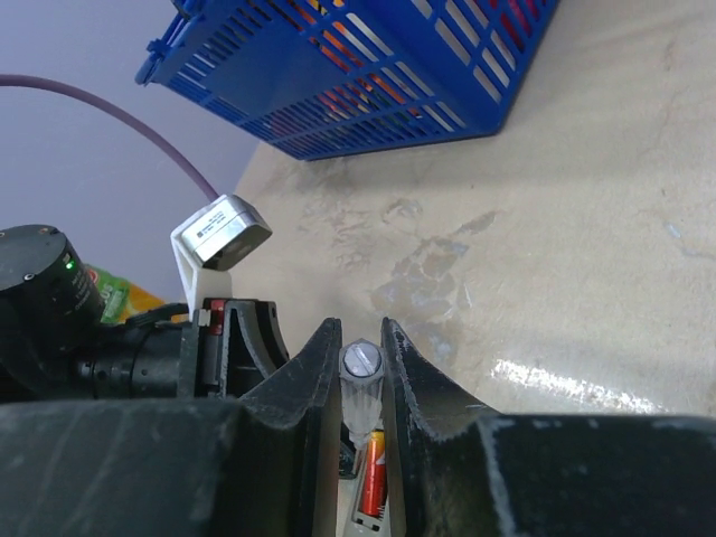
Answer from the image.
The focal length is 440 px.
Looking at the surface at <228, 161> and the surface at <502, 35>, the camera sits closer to the surface at <502, 35>.
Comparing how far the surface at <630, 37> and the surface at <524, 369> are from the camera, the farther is the surface at <630, 37>.
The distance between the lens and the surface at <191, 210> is 743 millimetres.
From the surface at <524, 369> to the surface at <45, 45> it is 753 millimetres.
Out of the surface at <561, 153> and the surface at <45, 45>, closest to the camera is the surface at <561, 153>.
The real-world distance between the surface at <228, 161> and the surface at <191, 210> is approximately 109 millimetres.
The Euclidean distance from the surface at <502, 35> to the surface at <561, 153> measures 97 millimetres.
